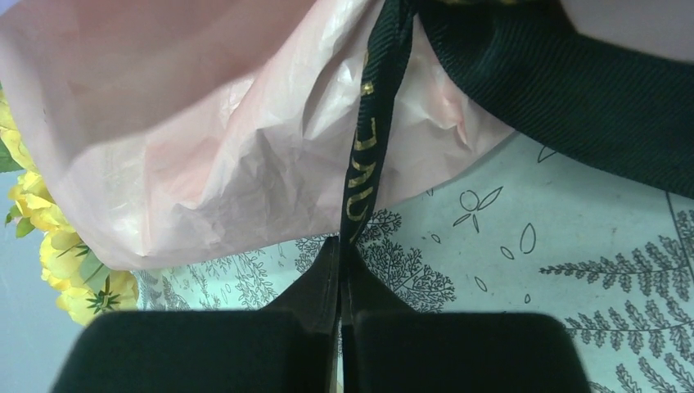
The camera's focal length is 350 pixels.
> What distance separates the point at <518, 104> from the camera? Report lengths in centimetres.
8.9
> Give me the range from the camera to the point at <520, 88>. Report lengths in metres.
0.088
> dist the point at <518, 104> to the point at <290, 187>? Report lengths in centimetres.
7.1
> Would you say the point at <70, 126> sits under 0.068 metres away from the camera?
no
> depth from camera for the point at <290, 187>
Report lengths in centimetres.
11.7
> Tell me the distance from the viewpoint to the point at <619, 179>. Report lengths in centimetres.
8.8
